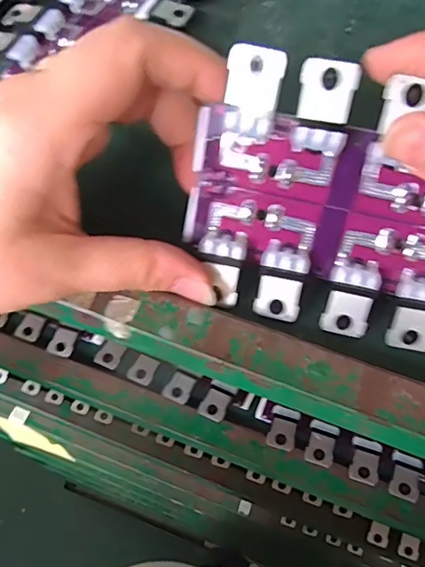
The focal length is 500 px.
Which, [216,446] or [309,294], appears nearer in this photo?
[309,294]

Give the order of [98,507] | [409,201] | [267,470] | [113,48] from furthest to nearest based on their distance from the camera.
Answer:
[98,507]
[267,470]
[409,201]
[113,48]

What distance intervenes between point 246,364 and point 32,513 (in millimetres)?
1440

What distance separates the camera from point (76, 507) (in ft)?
4.600

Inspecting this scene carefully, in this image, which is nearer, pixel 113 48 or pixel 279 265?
pixel 113 48

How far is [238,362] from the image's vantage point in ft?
0.582

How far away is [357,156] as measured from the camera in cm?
17.4

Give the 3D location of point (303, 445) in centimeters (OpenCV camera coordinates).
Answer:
(5.3, 9.4, 28.3)

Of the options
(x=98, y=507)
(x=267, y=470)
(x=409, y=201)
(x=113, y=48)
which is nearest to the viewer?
(x=113, y=48)

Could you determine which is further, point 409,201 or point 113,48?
point 409,201

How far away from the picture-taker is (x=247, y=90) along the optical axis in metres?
0.168

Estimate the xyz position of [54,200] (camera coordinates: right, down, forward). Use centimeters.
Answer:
(-5.0, -2.6, 16.1)

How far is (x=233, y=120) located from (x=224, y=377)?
9.0cm

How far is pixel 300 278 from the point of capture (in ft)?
0.613

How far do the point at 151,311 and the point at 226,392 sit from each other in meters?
0.132

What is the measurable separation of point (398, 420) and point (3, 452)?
1462 millimetres

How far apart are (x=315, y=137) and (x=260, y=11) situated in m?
0.176

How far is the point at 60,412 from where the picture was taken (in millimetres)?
442

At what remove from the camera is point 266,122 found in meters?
0.172

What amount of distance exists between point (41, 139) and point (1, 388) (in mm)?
369

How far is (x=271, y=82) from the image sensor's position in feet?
0.543

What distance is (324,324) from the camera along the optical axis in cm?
19.0

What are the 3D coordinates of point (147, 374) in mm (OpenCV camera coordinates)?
(-40, 57, 311)
